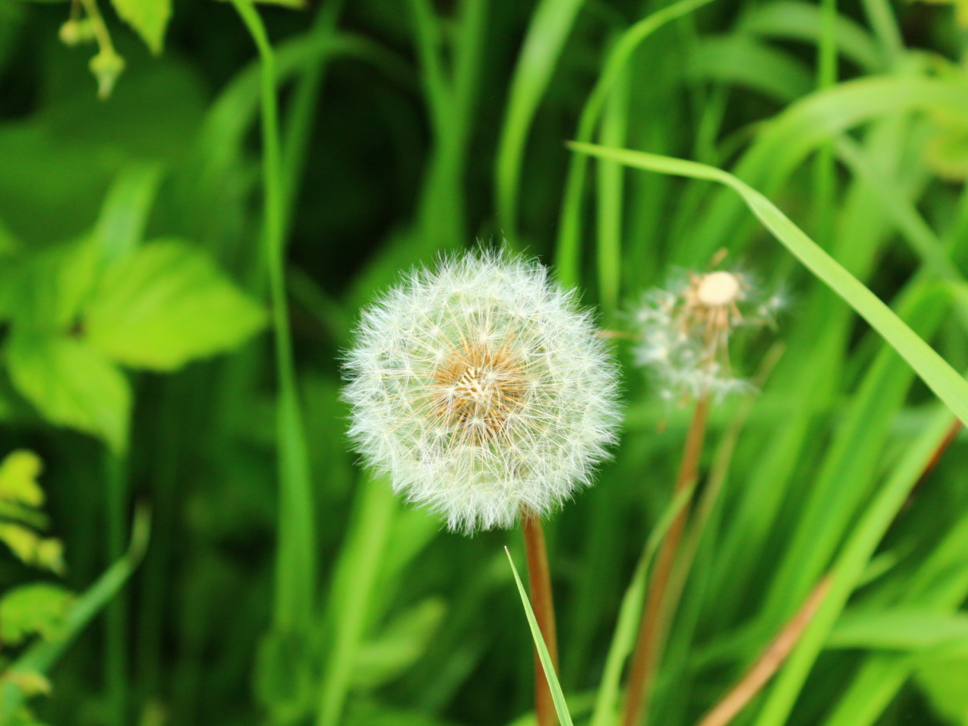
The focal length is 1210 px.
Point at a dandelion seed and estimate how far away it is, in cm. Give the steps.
Location: (482, 389)
Edges: (389, 290), (575, 488)
Apparent size = √((575 − 389)² + (488 − 290)²) = 272 px
True size ≈ 4.3 cm
Distance from the camera = focal length × true size ÷ apparent size = 1210 × 4.3 ÷ 272 = 19.1 cm
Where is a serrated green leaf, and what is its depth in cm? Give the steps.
Location: (167, 308)
Edges: (86, 312), (258, 306)
Apparent size = √((258 − 86)² + (312 − 306)²) = 172 px
True size ≈ 4.0 cm
Distance from the camera = focal length × true size ÷ apparent size = 1210 × 4.0 ÷ 172 = 28.1 cm
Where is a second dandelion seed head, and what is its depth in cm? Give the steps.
Location: (698, 330)
Edges: (655, 380), (748, 276)
Apparent size = √((748 − 655)² + (380 − 276)²) = 140 px
True size ≈ 2.6 cm
Distance from the camera = focal length × true size ÷ apparent size = 1210 × 2.6 ÷ 140 = 22.5 cm
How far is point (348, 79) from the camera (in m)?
0.410
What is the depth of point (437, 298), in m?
0.199
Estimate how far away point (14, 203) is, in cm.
32.5
